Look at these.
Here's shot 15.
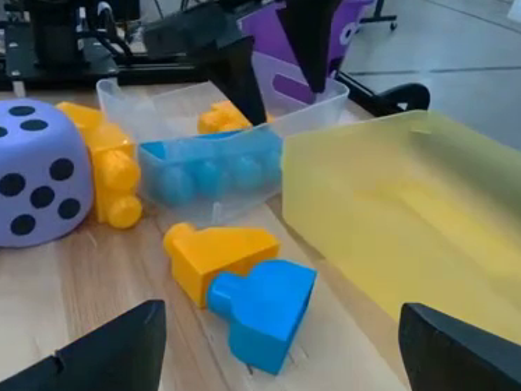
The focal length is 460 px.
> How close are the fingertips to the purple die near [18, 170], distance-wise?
I estimate 24.0cm.
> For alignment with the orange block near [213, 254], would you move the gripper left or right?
Left, judging by the image.
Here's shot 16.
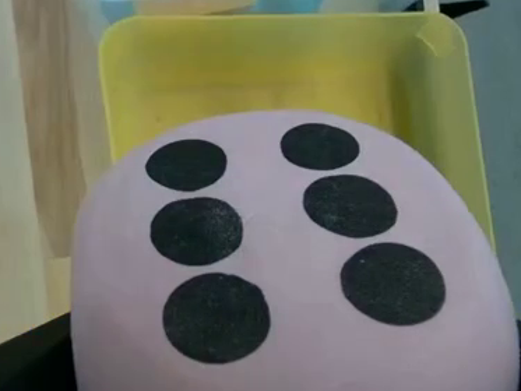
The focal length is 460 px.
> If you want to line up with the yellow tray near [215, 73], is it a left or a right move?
For the yellow tray near [215, 73], it's left.
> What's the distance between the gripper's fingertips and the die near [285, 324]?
About 3.9cm straight-line.
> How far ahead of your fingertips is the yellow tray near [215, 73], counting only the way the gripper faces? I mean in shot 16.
Approx. 18.4cm.
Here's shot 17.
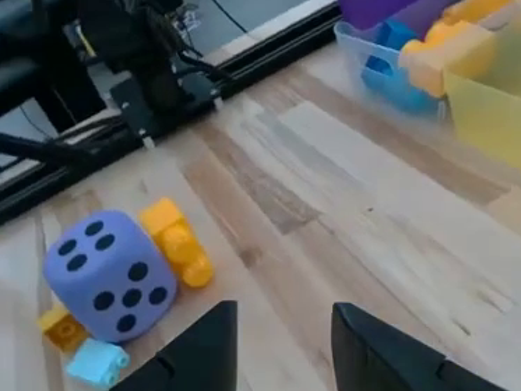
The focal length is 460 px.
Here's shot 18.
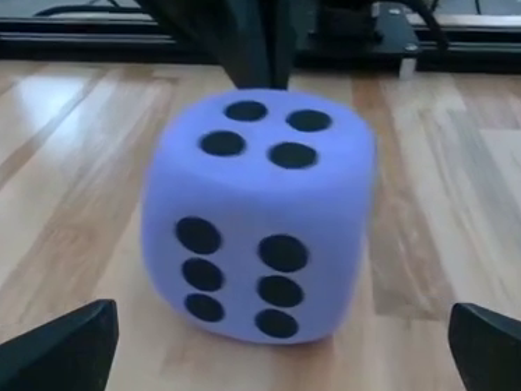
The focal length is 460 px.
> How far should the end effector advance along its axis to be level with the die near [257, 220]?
Roughly 4.1cm.
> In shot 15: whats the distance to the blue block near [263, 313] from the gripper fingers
Around 14.9cm, I'd say.
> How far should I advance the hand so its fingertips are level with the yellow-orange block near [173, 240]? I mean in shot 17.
Roughly 24.5cm ahead of the tips.
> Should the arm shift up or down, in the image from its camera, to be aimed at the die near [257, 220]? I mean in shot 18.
Up in the wrist-cam view.
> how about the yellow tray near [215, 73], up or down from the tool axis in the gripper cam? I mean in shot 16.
The answer is up.
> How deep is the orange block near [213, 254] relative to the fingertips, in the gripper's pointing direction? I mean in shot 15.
17.3cm forward.
